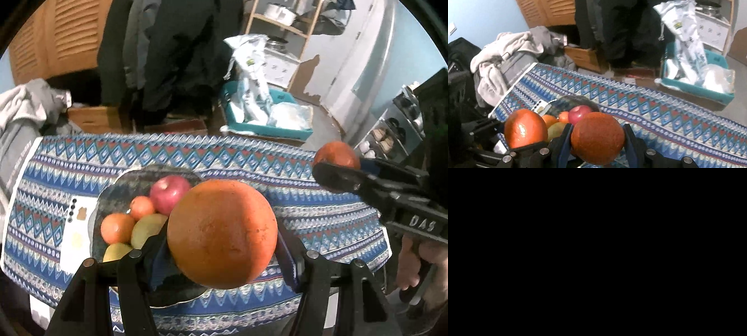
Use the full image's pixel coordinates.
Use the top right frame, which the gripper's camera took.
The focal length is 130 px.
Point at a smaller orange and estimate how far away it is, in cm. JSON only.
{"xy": [598, 140], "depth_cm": 8.9}
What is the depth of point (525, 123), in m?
0.137
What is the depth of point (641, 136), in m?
0.304
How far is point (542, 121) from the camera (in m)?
0.156
